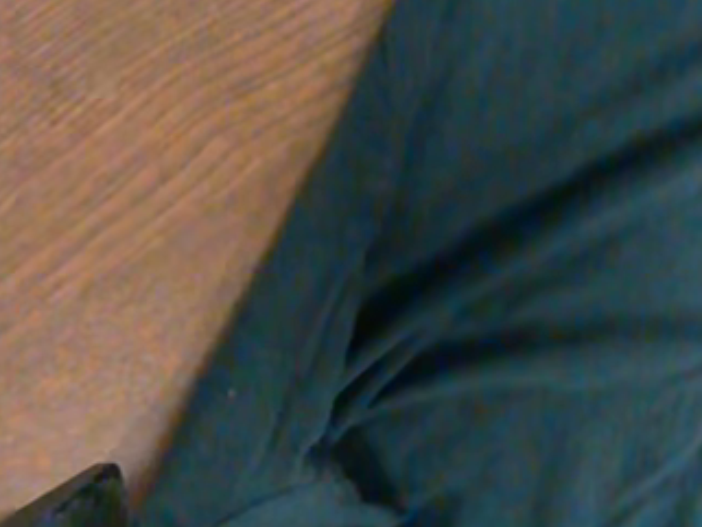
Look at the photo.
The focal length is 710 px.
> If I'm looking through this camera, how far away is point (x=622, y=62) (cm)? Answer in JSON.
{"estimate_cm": 25.6}
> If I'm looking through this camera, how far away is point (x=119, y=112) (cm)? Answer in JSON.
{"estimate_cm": 26.1}
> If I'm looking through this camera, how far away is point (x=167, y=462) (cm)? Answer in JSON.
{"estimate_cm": 27.0}
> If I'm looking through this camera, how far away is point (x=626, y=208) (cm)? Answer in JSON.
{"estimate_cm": 26.2}
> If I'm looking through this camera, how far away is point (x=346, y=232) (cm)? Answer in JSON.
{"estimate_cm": 26.1}
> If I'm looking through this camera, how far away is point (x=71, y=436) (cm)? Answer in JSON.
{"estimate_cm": 27.4}
